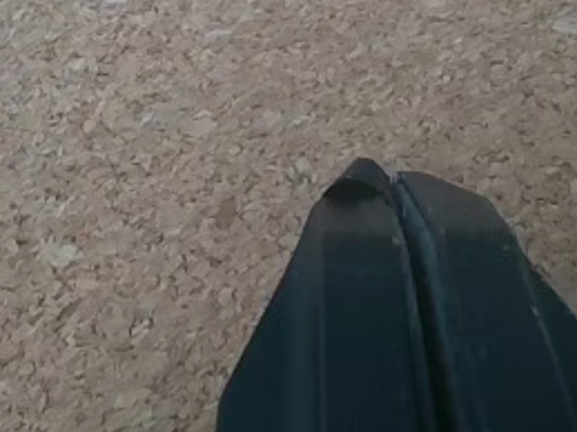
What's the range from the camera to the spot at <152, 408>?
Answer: 4.0 inches
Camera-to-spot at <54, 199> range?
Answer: 4.7 inches
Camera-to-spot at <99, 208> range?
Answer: 4.6 inches
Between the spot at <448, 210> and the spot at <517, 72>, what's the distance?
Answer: 1.4 inches
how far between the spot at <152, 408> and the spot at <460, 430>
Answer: 1.9 inches
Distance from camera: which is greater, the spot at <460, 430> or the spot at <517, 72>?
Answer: the spot at <517, 72>
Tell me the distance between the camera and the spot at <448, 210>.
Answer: 3.5 inches
